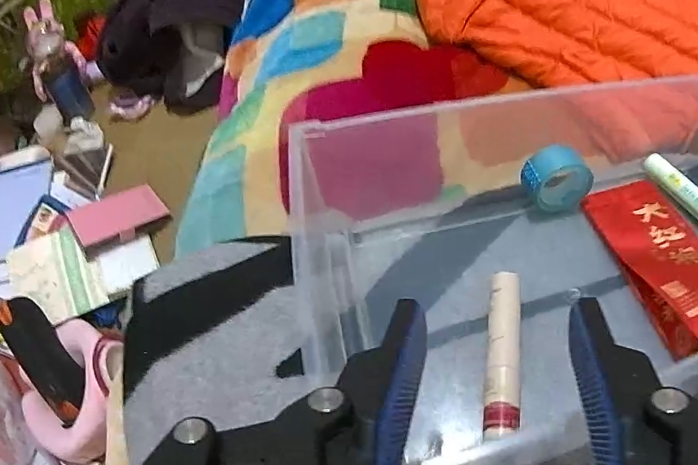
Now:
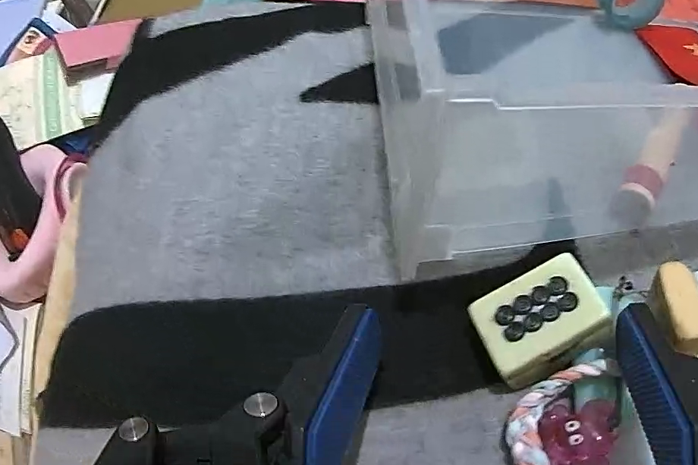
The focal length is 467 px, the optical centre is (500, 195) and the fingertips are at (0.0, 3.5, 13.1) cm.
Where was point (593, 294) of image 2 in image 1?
out of view
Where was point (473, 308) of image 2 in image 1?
out of view
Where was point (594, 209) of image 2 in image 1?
[532, 442]
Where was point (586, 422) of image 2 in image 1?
out of view
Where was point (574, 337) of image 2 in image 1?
out of view
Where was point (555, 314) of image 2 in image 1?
out of view
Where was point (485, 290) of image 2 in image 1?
out of view
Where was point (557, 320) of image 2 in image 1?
out of view
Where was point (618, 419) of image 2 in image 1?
out of view
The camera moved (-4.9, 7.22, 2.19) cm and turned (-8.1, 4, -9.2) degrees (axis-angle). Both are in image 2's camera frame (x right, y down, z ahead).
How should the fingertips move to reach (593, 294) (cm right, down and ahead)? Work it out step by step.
Same point in image 1: out of view, so can't triangulate
Depth by eye ≈ 12.2 cm
Right of the camera = (x − centre x) × depth ÷ focal length = (593 − 500) × 12.2 ÷ 467 = 2.4 cm
Down from the camera = (y − centre y) × depth ÷ focal length = (294 − 195) × 12.2 ÷ 467 = 2.6 cm
From the fingertips = (right, down, depth) − fingertips = (2.4, 2.6, 12.2) − (0.0, 3.5, 13.1) = (2.4, -0.9, -0.9) cm
Between the fingers? maybe
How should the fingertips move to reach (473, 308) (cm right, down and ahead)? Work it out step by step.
Same point in image 1: out of view, so can't triangulate
Depth by eye ≈ 12.7 cm
Right of the camera = (x − centre x) × depth ÷ focal length = (473 − 500) × 12.7 ÷ 467 = -0.7 cm
Down from the camera = (y − centre y) × depth ÷ focal length = (308 − 195) × 12.7 ÷ 467 = 3.1 cm
From the fingertips = (right, down, depth) − fingertips = (-0.7, 3.1, 12.7) − (0.0, 3.5, 13.1) = (-0.7, -0.4, -0.4) cm
Between the fingers? yes
